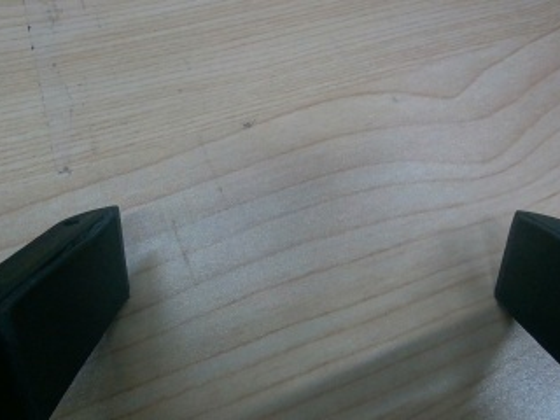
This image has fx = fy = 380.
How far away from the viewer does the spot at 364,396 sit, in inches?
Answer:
3.4 in
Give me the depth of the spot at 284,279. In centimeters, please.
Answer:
9.9 cm
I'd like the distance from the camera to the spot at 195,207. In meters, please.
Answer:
0.107 m
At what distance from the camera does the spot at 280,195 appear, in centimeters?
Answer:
10.9 cm
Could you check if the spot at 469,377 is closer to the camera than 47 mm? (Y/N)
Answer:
N
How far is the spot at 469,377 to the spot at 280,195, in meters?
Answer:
0.065 m
